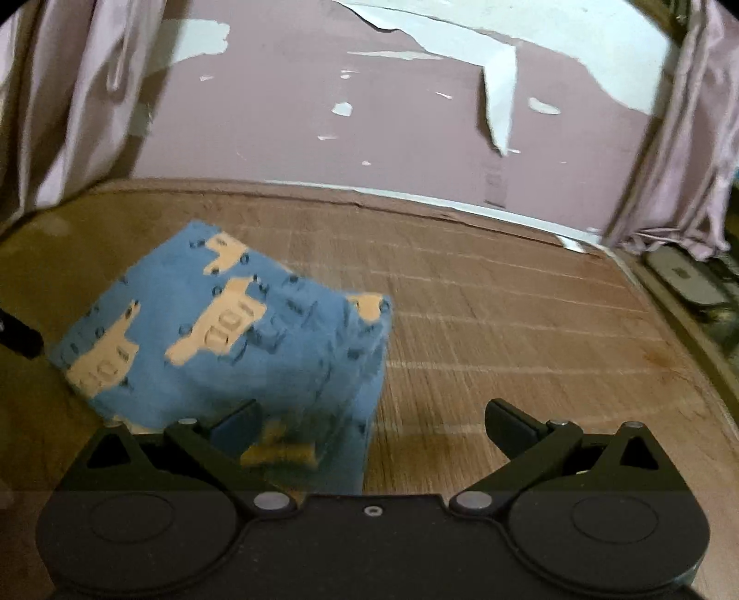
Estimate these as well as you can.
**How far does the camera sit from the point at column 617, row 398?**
Somewhere near 26.9 centimeters.

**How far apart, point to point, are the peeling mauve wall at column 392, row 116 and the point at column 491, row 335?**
I get 38.5 centimeters.

